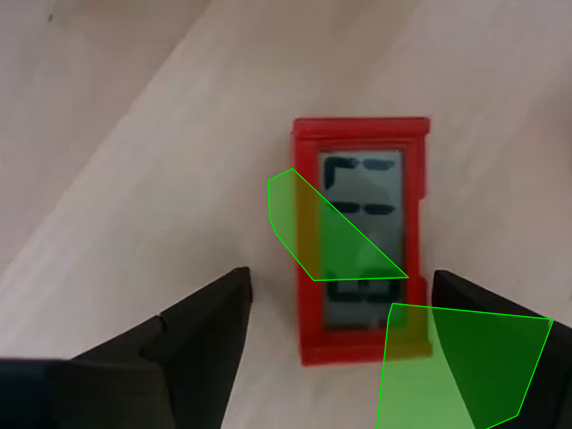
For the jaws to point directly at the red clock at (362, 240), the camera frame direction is up.
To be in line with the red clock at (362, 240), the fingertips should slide 0.5 centimetres to the right.
